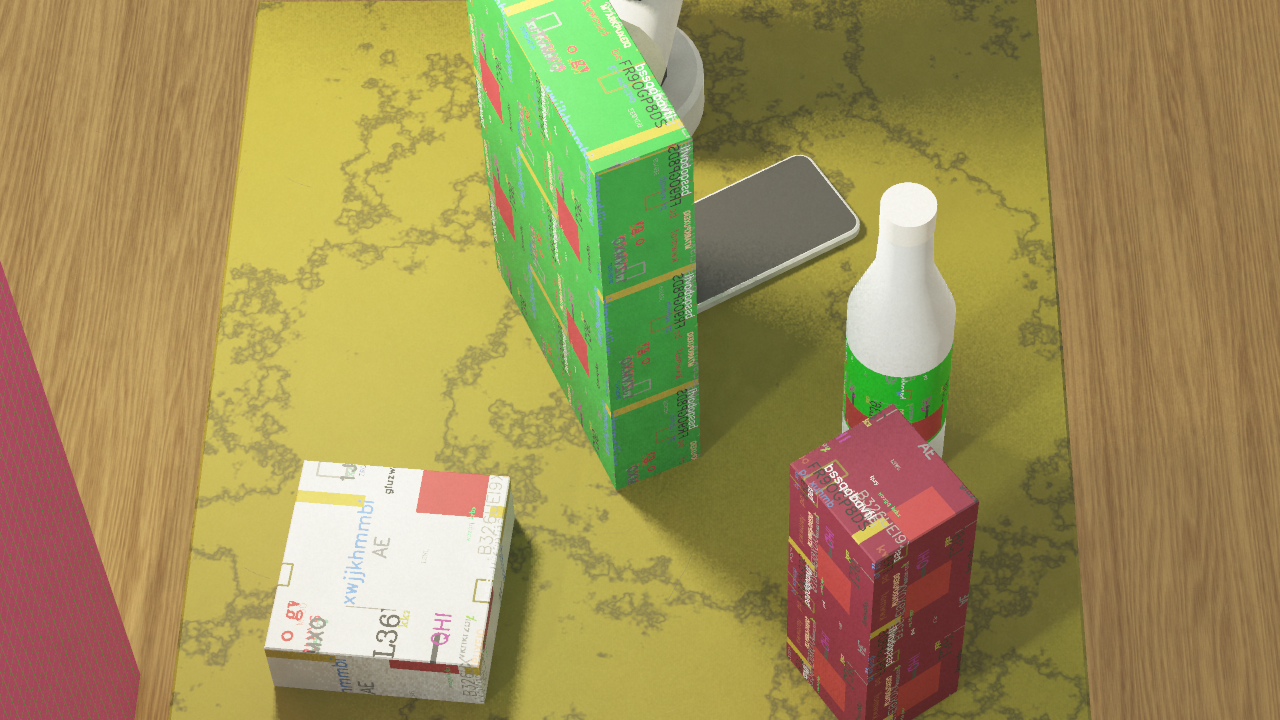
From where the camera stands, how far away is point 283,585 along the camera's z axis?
167.4cm

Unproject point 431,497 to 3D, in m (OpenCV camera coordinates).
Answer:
(-0.119, 0.078, 1.705)

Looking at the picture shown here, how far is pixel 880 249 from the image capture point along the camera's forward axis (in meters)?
1.602

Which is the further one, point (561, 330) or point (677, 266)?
point (561, 330)

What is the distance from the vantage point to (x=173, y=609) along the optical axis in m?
2.801

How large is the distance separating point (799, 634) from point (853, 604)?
10.6cm

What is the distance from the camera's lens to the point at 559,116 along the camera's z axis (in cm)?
154.1

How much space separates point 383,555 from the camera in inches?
66.27

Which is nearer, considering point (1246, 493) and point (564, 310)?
point (564, 310)

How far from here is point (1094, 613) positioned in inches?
109.00

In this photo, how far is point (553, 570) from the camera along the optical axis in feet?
5.660

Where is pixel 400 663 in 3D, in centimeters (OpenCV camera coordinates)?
(-13.2, 16.7, 164.7)

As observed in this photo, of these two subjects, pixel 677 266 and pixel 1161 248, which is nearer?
pixel 677 266

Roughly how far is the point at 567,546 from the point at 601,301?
0.190 m

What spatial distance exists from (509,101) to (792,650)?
0.344m

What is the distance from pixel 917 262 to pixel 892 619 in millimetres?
193

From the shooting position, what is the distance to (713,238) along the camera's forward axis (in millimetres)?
1851
